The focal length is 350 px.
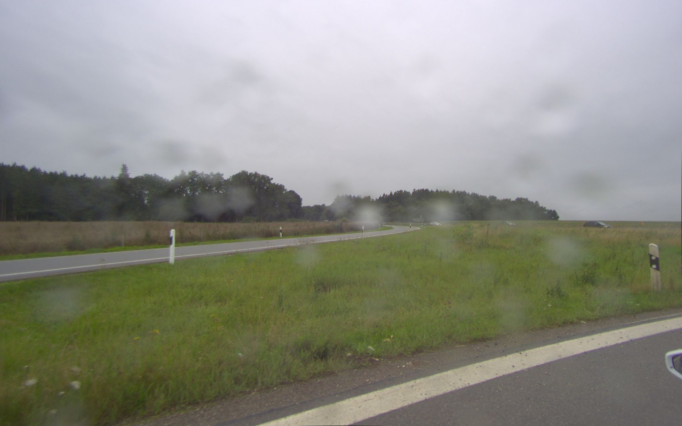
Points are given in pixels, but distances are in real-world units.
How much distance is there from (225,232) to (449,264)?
22.3 metres

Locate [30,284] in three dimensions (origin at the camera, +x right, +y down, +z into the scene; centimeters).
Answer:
(-632, 133, 705)

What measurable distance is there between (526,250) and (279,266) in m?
8.43

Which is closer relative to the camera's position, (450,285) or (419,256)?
(450,285)

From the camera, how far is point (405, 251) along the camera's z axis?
10.8 metres

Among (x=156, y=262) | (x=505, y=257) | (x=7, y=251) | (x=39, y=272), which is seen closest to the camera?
(x=39, y=272)

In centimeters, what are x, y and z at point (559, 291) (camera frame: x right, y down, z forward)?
(384, 130, 621)

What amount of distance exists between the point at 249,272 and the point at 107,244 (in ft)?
49.8

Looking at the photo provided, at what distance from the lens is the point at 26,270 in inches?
335

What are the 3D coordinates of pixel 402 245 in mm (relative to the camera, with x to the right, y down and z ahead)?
(2341, 1148, 13982)

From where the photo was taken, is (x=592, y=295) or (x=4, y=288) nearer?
(x=592, y=295)

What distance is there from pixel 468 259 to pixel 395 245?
13.1ft

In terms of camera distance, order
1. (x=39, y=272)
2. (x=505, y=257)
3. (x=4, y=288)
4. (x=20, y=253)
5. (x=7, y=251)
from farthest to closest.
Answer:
(x=7, y=251)
(x=20, y=253)
(x=505, y=257)
(x=39, y=272)
(x=4, y=288)

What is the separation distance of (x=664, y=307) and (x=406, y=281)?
4.53 meters

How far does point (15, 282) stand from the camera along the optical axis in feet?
23.2

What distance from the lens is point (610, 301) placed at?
5686mm

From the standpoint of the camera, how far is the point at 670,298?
5836mm

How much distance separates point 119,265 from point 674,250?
19.2 m

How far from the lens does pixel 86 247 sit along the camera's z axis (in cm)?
1857

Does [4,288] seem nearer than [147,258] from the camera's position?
Yes

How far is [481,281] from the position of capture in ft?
26.0

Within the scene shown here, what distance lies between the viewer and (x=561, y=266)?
9.75 meters

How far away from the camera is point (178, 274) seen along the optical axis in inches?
308
